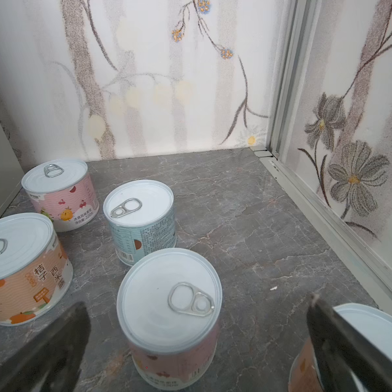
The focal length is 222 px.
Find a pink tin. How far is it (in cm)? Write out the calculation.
Location: (169, 315)
Edge pixels: (116, 312), (219, 324)
Size in the image = √((219 - 116)² + (324 - 312)²) = 104 px
Real size ≈ 7.0 cm
Depth = focal length · real size / size in the image = 222 · 7.0 / 104 = 14.9 cm
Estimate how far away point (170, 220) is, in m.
0.25
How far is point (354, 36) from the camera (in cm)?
31.7
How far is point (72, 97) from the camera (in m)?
0.42
